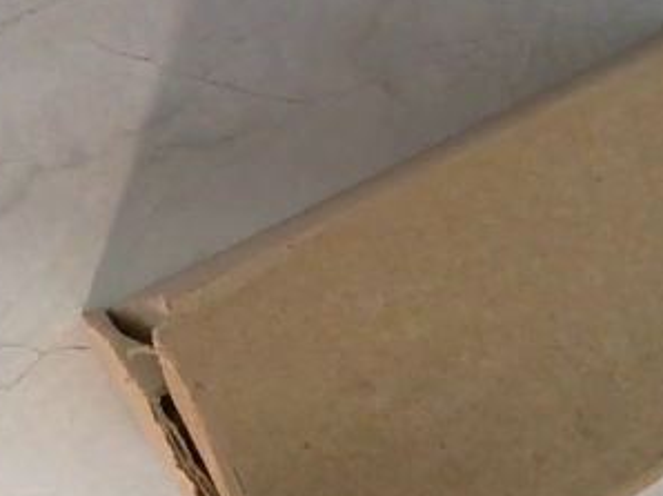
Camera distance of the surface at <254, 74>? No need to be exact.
It's about 23 cm away.
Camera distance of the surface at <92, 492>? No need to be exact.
It's about 23 cm away.
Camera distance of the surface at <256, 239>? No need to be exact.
It's about 23 cm away.
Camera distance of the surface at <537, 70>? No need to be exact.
It's about 26 cm away.
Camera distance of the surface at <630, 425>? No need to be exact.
It's about 9 cm away.
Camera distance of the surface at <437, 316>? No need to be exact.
It's about 10 cm away.
